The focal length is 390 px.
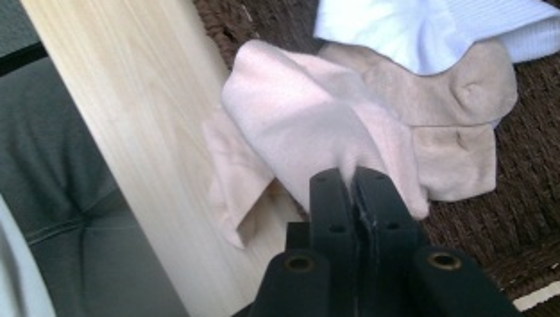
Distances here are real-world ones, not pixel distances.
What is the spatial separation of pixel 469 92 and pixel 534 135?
7.6 centimetres

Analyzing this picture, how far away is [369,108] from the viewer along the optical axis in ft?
0.526

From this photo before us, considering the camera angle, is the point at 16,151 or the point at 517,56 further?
the point at 16,151

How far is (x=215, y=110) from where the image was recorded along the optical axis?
1.095ft

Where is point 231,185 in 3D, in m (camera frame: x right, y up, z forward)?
(-0.036, -0.020, 0.295)

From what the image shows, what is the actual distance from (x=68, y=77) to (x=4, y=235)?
202 millimetres

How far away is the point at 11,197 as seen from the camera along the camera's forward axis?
44.1 centimetres

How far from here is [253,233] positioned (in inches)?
13.10

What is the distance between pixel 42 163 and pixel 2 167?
0.037 m

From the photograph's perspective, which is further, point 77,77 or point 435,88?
point 77,77

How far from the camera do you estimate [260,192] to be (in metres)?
0.291

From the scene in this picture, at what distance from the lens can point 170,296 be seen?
456mm

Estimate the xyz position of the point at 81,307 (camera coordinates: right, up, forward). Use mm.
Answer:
(-221, -166, 444)

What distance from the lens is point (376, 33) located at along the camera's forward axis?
29.1cm

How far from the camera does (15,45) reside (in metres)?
1.104

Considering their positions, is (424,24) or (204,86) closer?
(424,24)

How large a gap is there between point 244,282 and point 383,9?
25.2cm

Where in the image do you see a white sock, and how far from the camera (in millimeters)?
(435,11), 289 millimeters

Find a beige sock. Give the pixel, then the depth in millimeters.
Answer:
(462, 115), 276 millimeters
